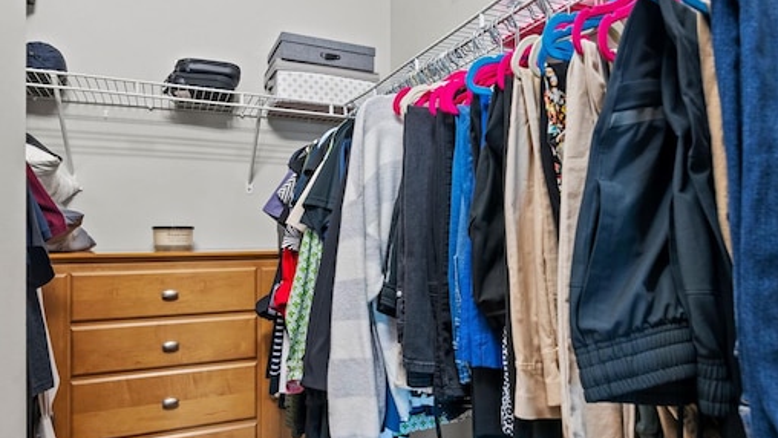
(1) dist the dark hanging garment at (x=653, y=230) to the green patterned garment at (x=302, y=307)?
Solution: 39.3 inches.
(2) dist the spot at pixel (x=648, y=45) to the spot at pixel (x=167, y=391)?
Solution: 65.6 inches.
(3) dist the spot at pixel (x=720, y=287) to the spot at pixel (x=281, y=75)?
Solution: 73.8 inches.
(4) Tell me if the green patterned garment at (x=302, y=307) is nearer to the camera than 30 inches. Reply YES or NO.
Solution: NO.
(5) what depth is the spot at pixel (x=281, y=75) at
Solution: 87.7 inches.
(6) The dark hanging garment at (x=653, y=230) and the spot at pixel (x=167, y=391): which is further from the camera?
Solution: The spot at pixel (x=167, y=391).
